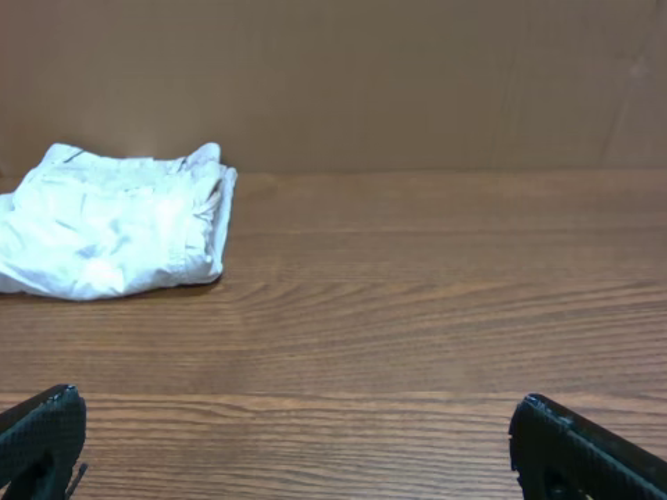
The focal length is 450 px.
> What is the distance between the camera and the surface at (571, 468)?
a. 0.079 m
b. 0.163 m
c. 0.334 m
a
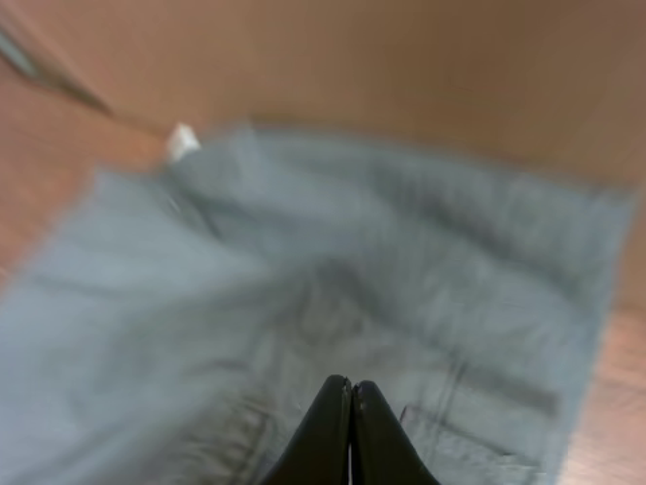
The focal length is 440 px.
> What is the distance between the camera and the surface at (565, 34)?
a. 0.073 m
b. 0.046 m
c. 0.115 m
c
